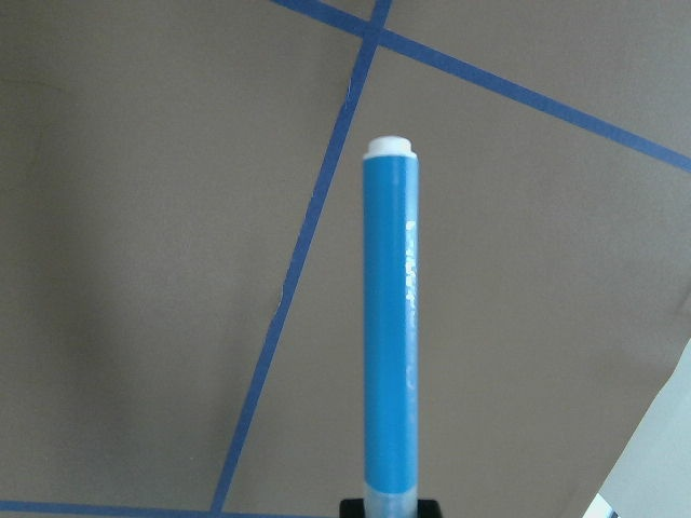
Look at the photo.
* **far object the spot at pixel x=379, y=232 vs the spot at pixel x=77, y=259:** the spot at pixel x=77, y=259
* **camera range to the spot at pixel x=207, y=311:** 0.362 metres
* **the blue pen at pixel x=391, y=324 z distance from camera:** 0.129 metres
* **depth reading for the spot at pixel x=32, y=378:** 0.350 metres
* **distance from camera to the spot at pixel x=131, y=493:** 0.408 metres
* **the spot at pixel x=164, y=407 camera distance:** 0.384 metres
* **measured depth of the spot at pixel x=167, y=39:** 0.290 metres
